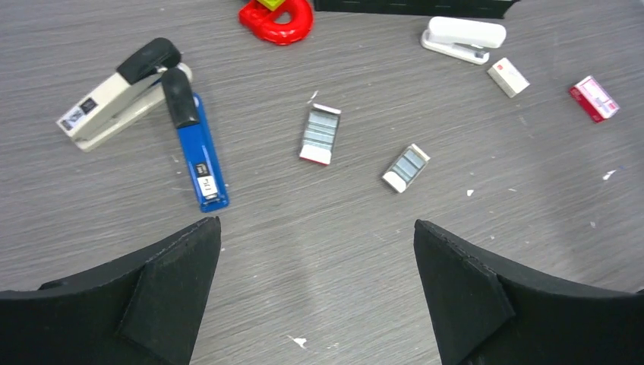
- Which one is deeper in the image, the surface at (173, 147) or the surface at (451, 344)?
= surface at (173, 147)
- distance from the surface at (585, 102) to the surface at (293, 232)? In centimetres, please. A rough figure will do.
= 49
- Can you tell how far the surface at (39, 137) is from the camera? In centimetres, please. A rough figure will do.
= 36
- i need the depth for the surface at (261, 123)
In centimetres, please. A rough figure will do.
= 41
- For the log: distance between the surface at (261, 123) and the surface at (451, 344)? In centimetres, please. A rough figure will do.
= 35
